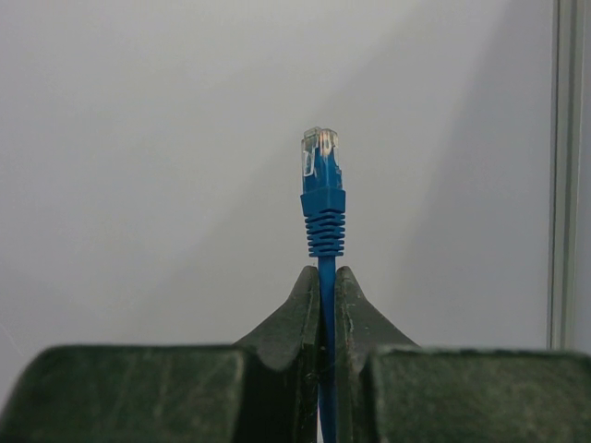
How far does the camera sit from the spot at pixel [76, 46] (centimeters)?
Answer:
61
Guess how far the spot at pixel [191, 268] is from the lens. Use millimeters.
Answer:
702
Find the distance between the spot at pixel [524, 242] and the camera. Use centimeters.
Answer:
67
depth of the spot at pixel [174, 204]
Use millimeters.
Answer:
671
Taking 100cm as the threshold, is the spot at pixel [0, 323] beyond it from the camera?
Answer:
No
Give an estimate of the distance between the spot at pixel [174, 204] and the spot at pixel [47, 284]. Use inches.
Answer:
11
